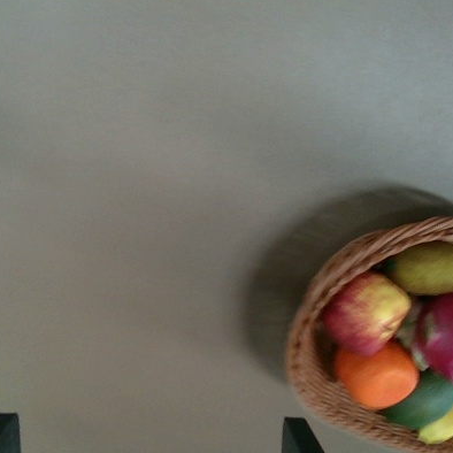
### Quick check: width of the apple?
Around 6.8cm across.

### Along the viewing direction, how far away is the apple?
36.2cm, roughly.

